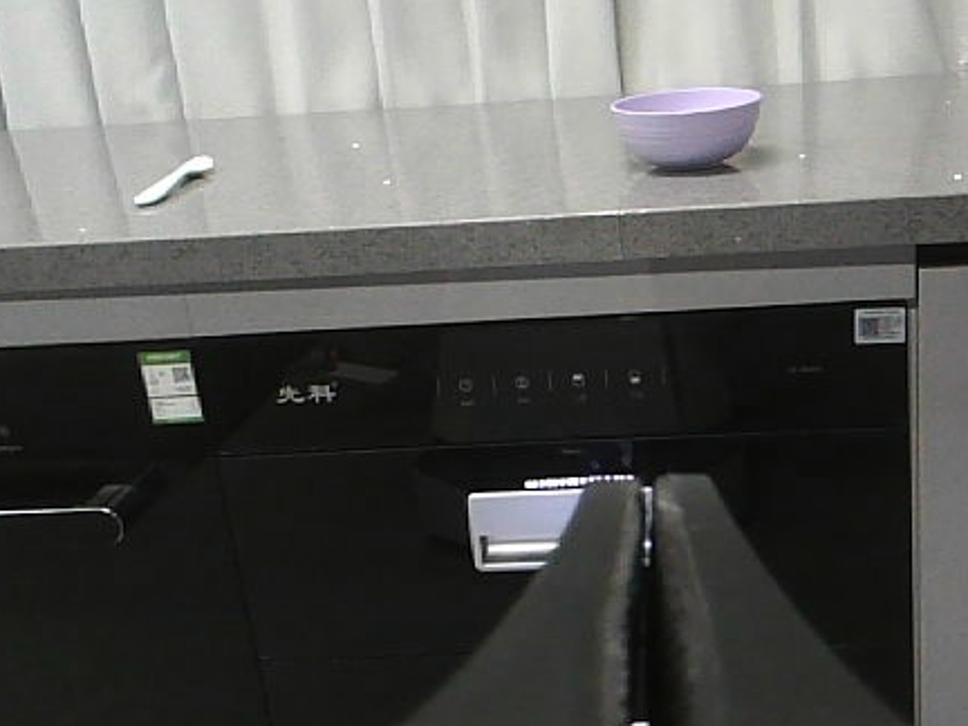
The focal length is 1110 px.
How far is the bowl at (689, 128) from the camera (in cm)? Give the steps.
Actual span ≈ 11.4 cm
Edge pixels: (619, 128), (754, 128)
Span in pixels = 754 - 619 = 135 px
Depth = focal length · actual span / span in pixels = 1110 · 11.4 / 135 = 93.7 cm
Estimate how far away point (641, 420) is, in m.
0.917
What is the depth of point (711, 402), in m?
0.907
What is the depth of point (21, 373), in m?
0.939
